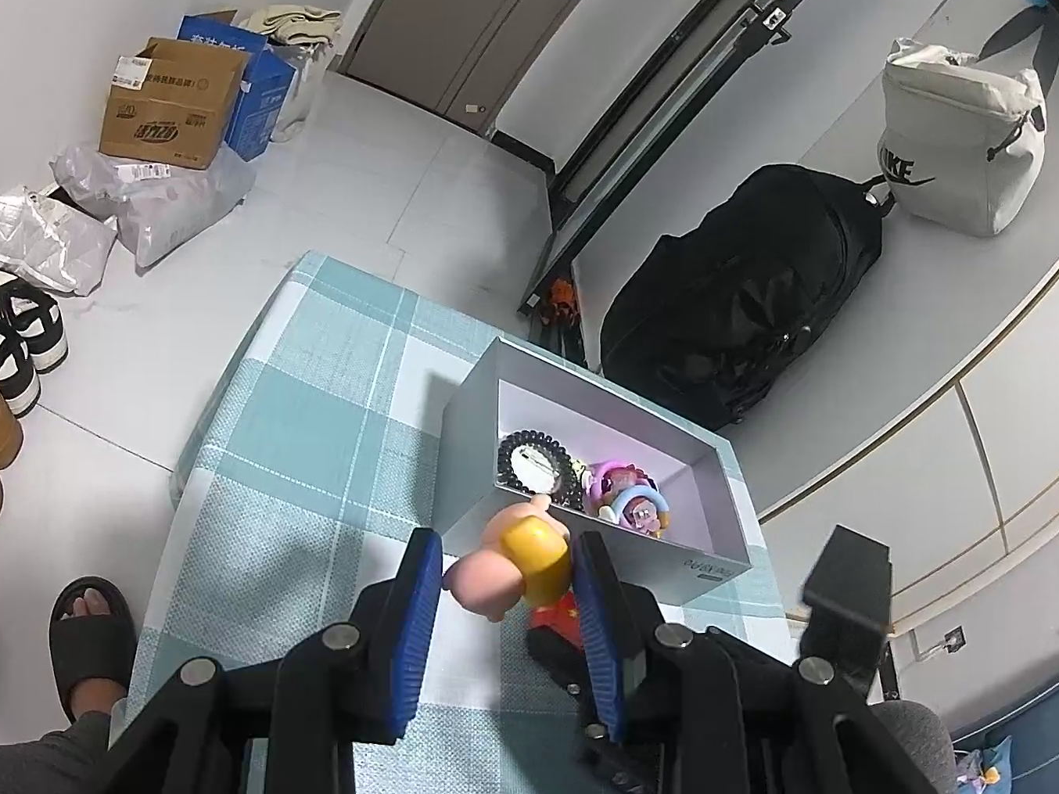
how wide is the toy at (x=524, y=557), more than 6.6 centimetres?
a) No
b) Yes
a)
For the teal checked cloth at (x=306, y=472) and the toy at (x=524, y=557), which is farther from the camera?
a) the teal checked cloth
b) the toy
a)
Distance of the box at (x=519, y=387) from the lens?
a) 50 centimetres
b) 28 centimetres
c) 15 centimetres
b)
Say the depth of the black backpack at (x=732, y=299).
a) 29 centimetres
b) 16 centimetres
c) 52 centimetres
c)
